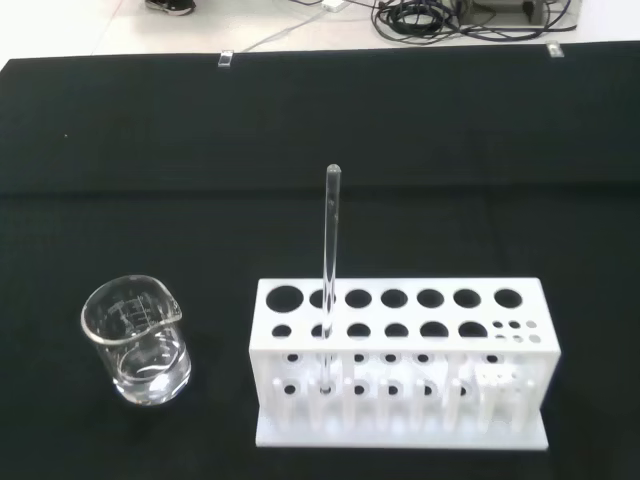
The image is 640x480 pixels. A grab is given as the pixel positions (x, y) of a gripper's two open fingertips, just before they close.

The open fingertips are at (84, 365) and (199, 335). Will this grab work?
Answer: Yes

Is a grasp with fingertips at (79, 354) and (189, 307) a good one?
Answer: Yes

